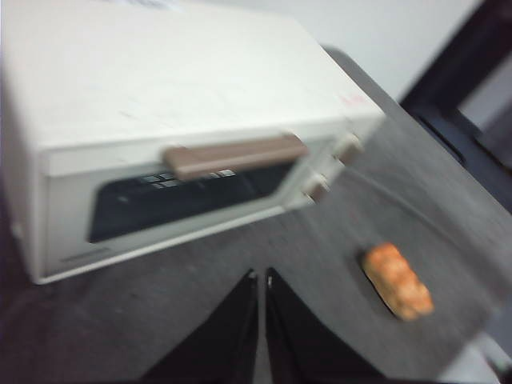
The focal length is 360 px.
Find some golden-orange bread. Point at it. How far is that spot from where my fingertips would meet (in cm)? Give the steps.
Where the fingertips would meet: pixel (264, 279), depth: about 12.3 cm
Golden-orange bread: pixel (404, 294), depth: about 48.8 cm
Ahead = object depth - fingertip depth = 48.8 - 12.3 = 36.5 cm
Right of the fingertips: about 18.9 cm
Down from the fingertips: about 10.6 cm
Straight-line distance = sqrt(ahead^2 + right^2 + down^2) = sqrt(36.5^2 + 18.9^2 + 10.6^2) = 42.4 cm
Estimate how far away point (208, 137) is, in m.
0.28
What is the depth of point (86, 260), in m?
0.34
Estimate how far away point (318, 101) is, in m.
0.38
